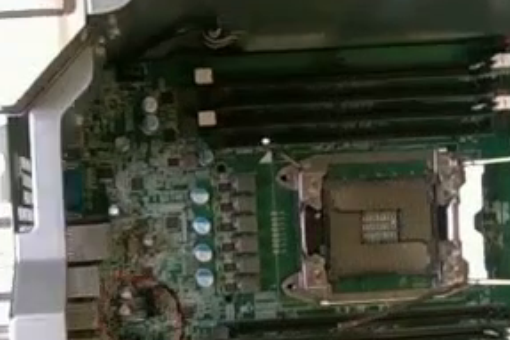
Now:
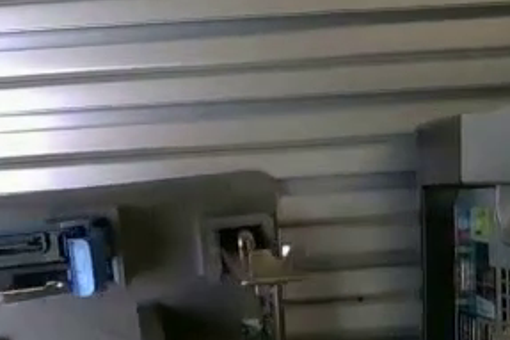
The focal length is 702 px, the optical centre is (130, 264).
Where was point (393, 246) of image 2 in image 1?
hidden
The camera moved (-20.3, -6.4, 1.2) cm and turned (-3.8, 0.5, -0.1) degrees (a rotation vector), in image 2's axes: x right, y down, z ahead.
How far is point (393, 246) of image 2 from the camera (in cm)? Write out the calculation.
Same point in image 1: hidden, so can't triangulate
Depth by eye ≈ 35.9 cm
